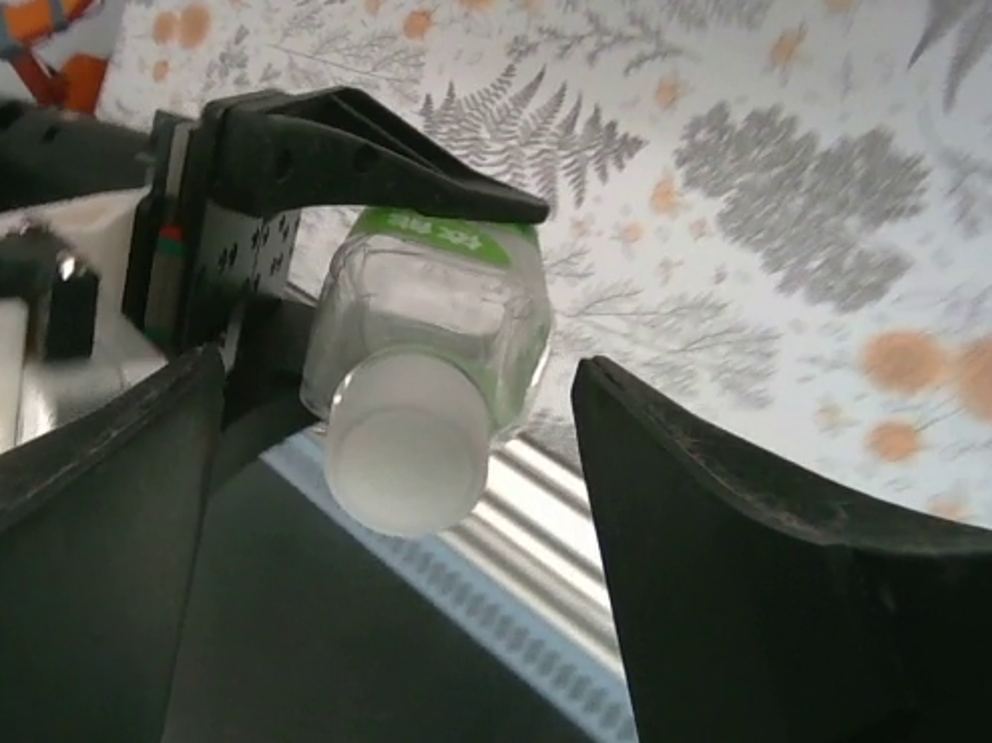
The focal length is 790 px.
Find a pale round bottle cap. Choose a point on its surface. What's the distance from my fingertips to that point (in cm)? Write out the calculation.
Where the fingertips would meet: at (396, 367), depth ~ 14.9 cm
Pale round bottle cap: at (408, 428), depth ~ 14.6 cm
Ahead = object depth - fingertip depth = 14.6 - 14.9 = -0.3 cm
Right of the fingertips ~ 0.2 cm
Down from the fingertips ~ 1.1 cm
Straight-line distance = sqrt(ahead**2 + right**2 + down**2) = sqrt((-0.3)**2 + 0.2**2 + 1.1**2) = 1.2 cm
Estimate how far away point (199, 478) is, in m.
0.132
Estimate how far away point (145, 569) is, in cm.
10.5
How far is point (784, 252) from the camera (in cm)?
40.5
